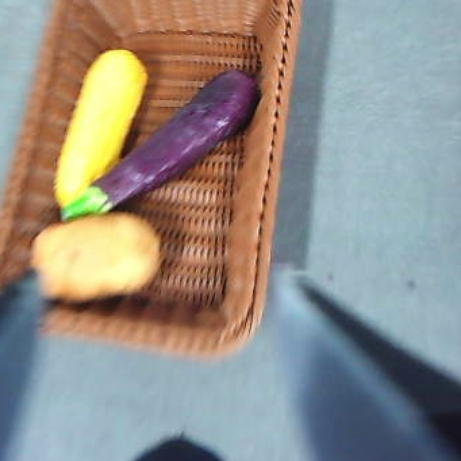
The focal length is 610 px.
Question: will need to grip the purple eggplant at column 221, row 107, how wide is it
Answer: 36 mm.

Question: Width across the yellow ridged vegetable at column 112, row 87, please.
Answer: 43 mm.

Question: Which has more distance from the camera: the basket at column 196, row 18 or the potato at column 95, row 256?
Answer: The basket.

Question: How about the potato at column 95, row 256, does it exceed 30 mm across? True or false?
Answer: True.

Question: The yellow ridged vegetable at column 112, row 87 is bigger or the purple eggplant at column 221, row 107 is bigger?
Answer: The purple eggplant.

